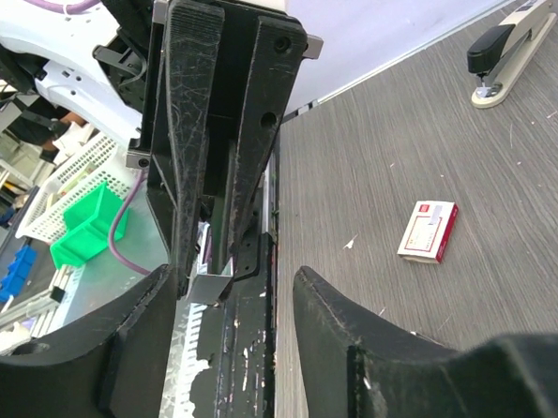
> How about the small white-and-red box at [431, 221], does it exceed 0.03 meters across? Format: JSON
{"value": true}
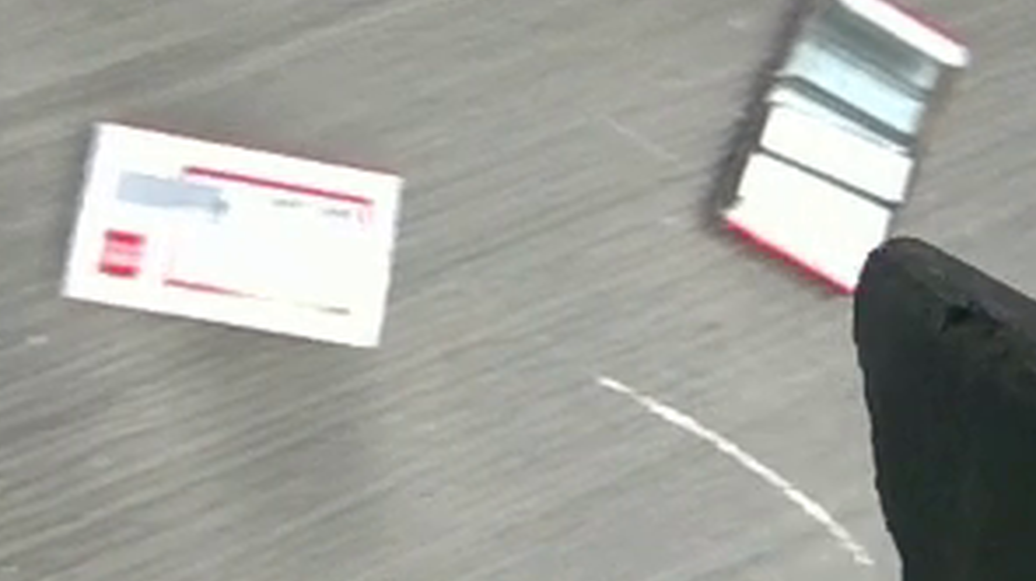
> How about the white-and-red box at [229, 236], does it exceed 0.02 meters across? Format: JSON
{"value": true}
